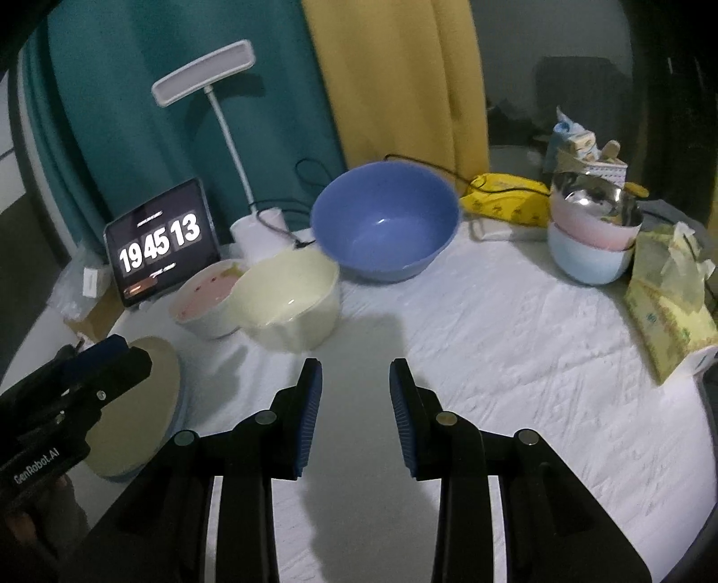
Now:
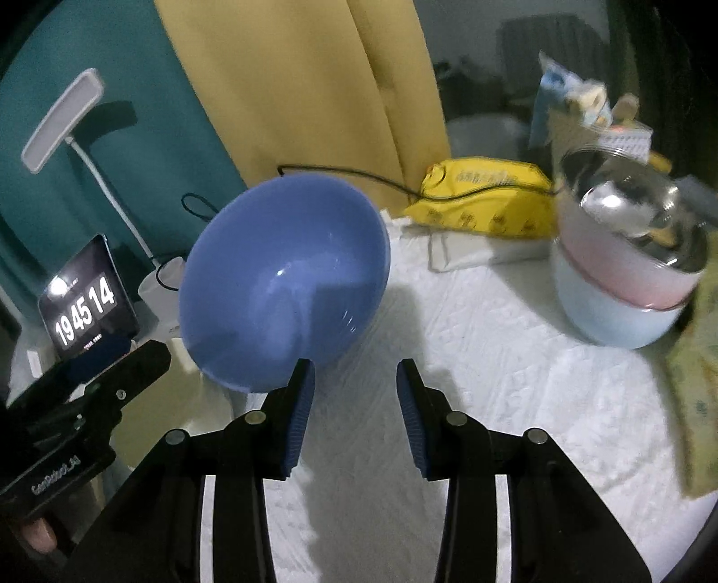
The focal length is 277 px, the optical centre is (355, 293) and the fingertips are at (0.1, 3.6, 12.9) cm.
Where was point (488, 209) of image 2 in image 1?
[512, 204]
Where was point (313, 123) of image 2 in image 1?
[406, 129]
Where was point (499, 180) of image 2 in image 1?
[520, 187]
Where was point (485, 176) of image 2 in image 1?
[511, 185]
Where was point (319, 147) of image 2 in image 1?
[406, 146]
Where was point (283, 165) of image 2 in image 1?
[391, 154]
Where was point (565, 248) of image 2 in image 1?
[554, 221]
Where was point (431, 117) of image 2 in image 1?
[482, 142]
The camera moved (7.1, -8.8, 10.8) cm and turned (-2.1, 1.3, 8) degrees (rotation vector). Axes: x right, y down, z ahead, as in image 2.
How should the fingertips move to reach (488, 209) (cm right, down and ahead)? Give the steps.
In image 1: (512, 204)
Lens distortion: too large to triangulate
Depth by eye ≈ 20.6 cm
Right of the camera ≈ 11.2 cm
Down from the camera ≈ -7.1 cm
From the fingertips = (right, down, depth) − fingertips = (11.2, -7.1, 20.6) − (0.1, 3.6, 12.9) = (11.1, -10.7, 7.7) cm
If I closed now, would that point be between the fingertips? no
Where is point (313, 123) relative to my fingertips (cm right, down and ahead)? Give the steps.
In image 1: (406, 129)
Lens distortion: too large to triangulate
Depth by eye ≈ 22.2 cm
Right of the camera ≈ -3.9 cm
Down from the camera ≈ -15.8 cm
From the fingertips = (right, down, depth) − fingertips = (-3.9, -15.8, 22.2) − (0.1, 3.6, 12.9) = (-4.0, -19.4, 9.3) cm
If I closed now, would that point be between the fingertips? no
